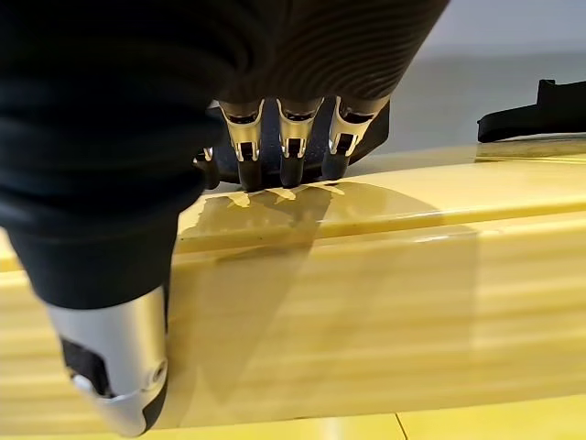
The spot at (246, 345) appears at a camera distance of 97 millimetres.
The spot at (367, 93) and the spot at (153, 259) differ in depth, and the closer of them is the spot at (153, 259).
The distance of the spot at (367, 93) from the spot at (381, 324) is about 74 millimetres.
The z-distance from the camera to the spot at (381, 324) is 93 millimetres.
The depth of the spot at (503, 319) is 92 millimetres.
The image puts the spot at (533, 226) at a depth of 84 millimetres.
The camera depth at the spot at (420, 338) is 94 millimetres.
